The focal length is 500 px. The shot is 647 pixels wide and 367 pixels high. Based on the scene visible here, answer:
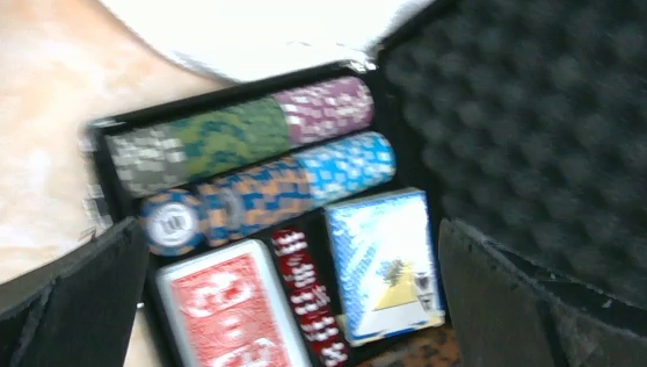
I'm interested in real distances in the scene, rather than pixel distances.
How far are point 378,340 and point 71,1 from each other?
0.315 meters

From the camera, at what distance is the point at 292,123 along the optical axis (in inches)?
13.05

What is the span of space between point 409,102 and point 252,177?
0.438 feet

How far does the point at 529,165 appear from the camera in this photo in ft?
1.026

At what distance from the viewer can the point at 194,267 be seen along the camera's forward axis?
0.982 feet

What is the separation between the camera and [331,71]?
369mm

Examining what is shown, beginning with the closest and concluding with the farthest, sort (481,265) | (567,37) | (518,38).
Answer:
(481,265) < (567,37) < (518,38)

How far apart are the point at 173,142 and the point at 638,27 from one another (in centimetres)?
25.0

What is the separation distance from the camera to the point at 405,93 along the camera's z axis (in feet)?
1.221

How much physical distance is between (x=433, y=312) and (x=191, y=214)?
177 millimetres

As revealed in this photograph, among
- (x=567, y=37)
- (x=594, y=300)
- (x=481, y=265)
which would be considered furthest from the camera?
(x=567, y=37)

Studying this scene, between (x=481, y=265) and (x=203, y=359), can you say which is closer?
(x=481, y=265)

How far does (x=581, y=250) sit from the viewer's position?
30.1 centimetres

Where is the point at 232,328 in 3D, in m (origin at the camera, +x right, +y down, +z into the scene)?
(-0.055, 0.087, 0.302)

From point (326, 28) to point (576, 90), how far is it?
0.168 m

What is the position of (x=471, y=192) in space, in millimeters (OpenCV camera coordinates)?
(101, 6, 352)

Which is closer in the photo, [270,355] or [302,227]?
[270,355]

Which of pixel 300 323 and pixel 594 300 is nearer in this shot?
pixel 594 300

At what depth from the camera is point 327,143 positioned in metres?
0.359

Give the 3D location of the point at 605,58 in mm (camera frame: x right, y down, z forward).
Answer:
(143, -64, 261)

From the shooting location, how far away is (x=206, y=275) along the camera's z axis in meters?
0.302

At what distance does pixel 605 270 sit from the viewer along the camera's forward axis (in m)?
0.293

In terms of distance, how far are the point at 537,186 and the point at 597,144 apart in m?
0.045
